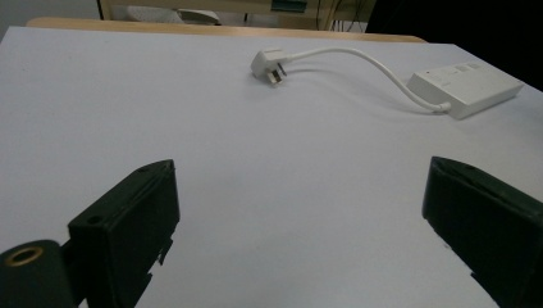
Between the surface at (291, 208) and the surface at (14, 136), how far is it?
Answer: 8 inches.
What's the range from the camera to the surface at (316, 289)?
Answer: 6 inches.
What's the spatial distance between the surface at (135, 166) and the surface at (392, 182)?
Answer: 8 inches.
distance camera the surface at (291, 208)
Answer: 8 inches.
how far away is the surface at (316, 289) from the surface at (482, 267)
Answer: 4 inches.
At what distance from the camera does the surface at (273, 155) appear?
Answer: 10 inches.
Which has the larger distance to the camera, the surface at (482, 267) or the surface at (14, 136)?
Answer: The surface at (14, 136).
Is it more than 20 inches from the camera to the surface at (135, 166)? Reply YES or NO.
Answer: NO.
